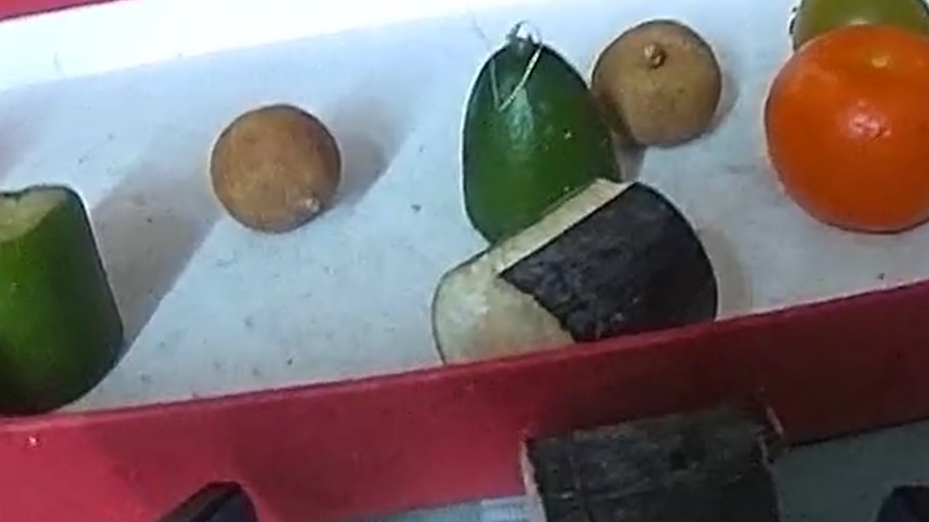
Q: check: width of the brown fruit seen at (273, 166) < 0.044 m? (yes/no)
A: yes
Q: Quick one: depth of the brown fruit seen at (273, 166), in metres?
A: 0.231
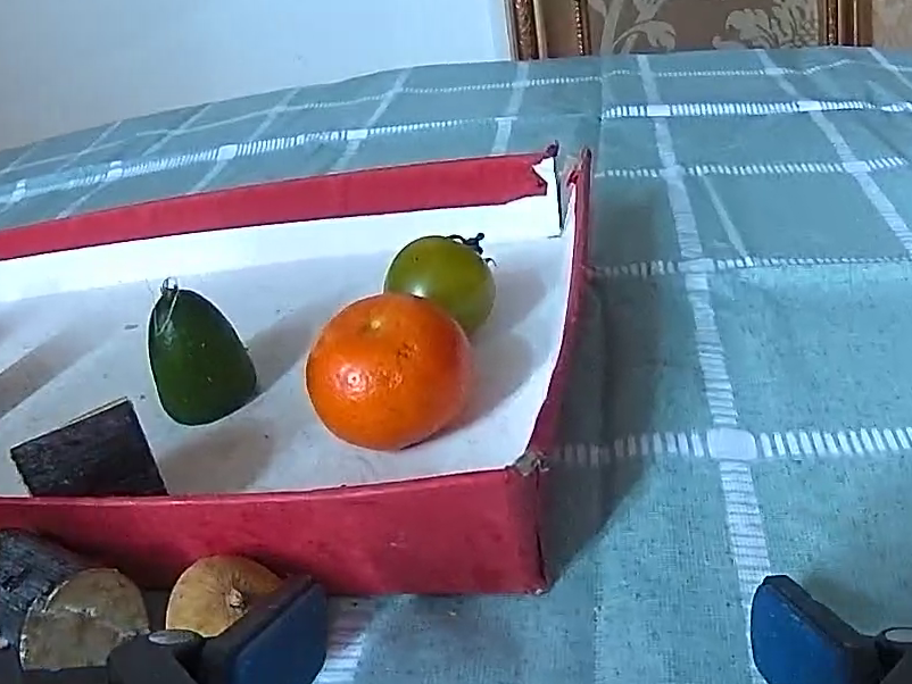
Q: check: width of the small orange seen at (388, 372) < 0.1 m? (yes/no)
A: yes
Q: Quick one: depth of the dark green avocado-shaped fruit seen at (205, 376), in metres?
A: 0.242
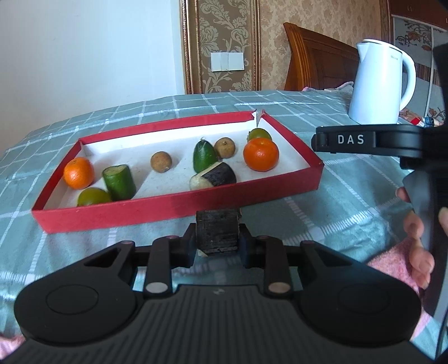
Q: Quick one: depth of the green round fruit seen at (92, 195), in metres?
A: 0.171
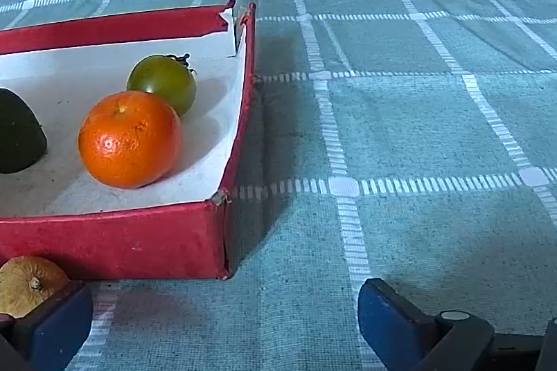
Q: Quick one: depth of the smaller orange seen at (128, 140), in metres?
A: 0.206
